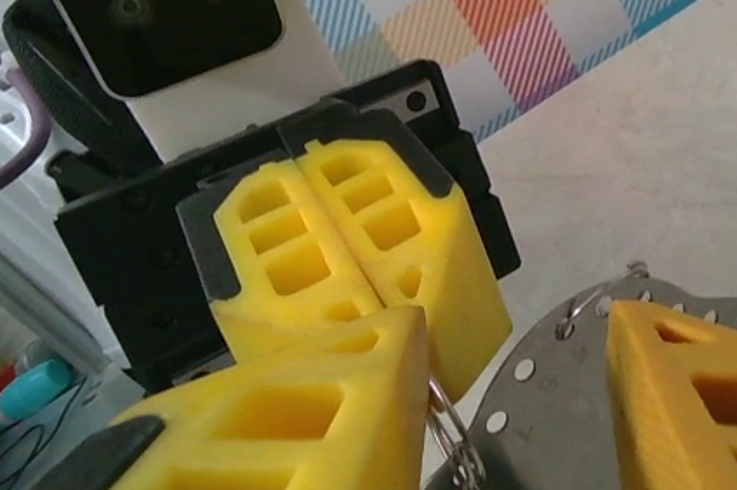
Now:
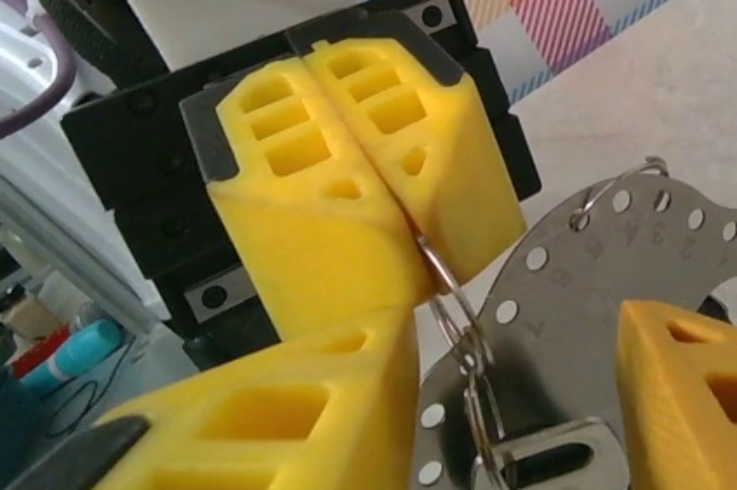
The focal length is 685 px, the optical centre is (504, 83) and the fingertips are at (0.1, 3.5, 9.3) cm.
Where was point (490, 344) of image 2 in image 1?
[481, 456]
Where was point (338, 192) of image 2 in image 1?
[338, 313]
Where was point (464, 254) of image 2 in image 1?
[457, 371]
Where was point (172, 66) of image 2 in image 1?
[164, 159]
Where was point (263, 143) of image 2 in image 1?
[263, 257]
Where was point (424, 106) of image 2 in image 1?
[418, 220]
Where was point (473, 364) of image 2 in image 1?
[466, 476]
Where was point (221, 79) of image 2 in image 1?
[215, 176]
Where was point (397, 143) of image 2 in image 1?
[393, 261]
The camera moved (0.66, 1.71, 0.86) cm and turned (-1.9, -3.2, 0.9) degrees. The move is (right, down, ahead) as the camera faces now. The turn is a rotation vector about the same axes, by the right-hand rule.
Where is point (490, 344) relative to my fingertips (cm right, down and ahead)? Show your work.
In image 1: (481, 456)
Lens distortion: small
With the camera's turn undone = (481, 456) rotated by (1.9, 3.2, -0.9) degrees = (525, 427)
Disparity in y = 427 - 344 = 83 px
Pixels from centre = 427 - 83 = 344 px
Depth = (focal length · move down - pixels from centre · move ahead) / disparity = (685 · 1.71 - 344 · 0.86) / 83 = (1171.35 - 295.84) / 83 = 875.51 / 83 = 10.5 cm
Right of the camera = (x - centre x) · depth / focal length = (490 - 504) · 10.5 / 685 = -0.2 cm
Down from the camera = (y - centre y) · depth / focal length = (344 - 83) · 10.5 / 685 = 4.0 cm
From the fingertips = (right, down, depth) - fingertips = (-0.2, 4.0, 10.5) - (0.1, 3.5, 9.3) = (-0.3, 0.5, 1.2) cm
Is that point where the fingertips would close? maybe
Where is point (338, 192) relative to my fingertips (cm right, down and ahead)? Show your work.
In image 1: (338, 313)
Lens distortion: small
With the camera's turn undone = (338, 313) rotated by (1.9, 3.2, -0.9) degrees = (383, 288)
Disparity in y = 288 - 192 = 96 px
Pixels from centre = 288 - 83 = 205 px
Depth = (focal length · move down - pixels from centre · move ahead) / disparity = (685 · 1.71 - 205 · 0.86) / 96 = (1171.35 - 176.3) / 96 = 995.05 / 96 = 10.4 cm
Right of the camera = (x - centre x) · depth / focal length = (338 - 504) · 10.4 / 685 = -2.5 cm
Down from the camera = (y - centre y) · depth / focal length = (192 - 83) · 10.4 / 685 = 1.7 cm
From the fingertips = (right, down, depth) - fingertips = (-2.5, 1.7, 10.4) - (0.1, 3.5, 9.3) = (-2.6, -1.8, 1.1) cm
Is that point where the fingertips would close? no
